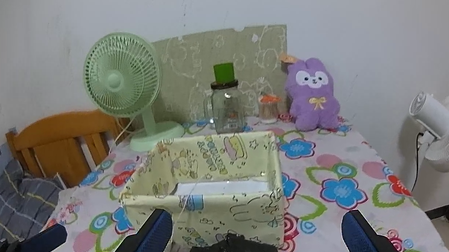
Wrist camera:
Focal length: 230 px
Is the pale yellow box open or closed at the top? Open at the top
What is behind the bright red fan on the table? The fan is pale green, not red, and a pale wall is behind it.
Estimate the distance between the camera and the purple plush at (313, 97). Use cm. Approximately 55.7 cm.
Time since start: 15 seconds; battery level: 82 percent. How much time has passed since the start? 15 seconds have passed since the start.
Given the item at (350, 163) and the item at (448, 130), return the one farther from the camera. The item at (448, 130) is farther.
What's the z-distance of the green fan at (123, 82) from the camera? Use cm. I'd estimate 42.9 cm.
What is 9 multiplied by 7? It is 63
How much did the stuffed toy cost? I can't tell the toy's price from the photo.
